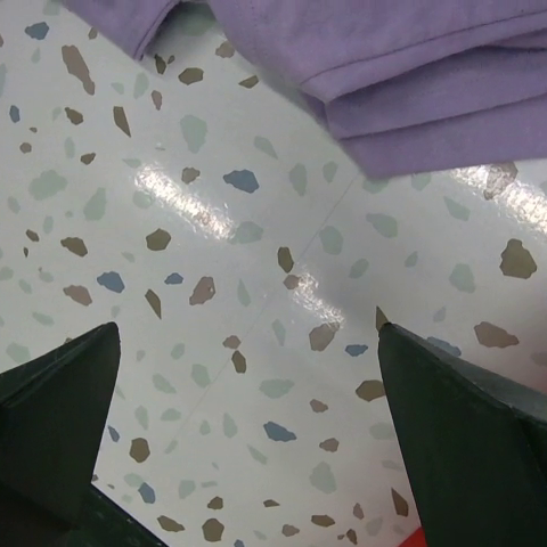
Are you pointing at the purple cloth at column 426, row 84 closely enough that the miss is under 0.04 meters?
No.
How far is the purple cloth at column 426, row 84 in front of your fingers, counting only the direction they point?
Close to 4.4 inches.
